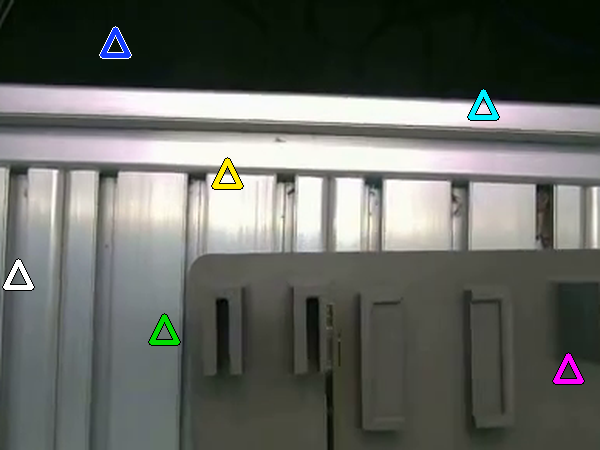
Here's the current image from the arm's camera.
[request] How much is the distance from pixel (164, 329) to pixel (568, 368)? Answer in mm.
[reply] About 180 millimetres apart.
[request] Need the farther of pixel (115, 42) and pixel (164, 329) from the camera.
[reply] Pixel (115, 42).
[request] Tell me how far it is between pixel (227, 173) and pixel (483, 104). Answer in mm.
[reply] 121 millimetres or so.
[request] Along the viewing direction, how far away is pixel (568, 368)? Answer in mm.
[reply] Its depth is about 268 millimetres.
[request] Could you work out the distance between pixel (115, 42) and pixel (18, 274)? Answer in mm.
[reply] Just about 956 millimetres.
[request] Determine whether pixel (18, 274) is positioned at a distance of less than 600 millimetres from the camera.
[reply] Yep
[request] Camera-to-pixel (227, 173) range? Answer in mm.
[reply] About 281 millimetres from the camera.
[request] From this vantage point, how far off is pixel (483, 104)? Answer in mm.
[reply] Around 286 millimetres.
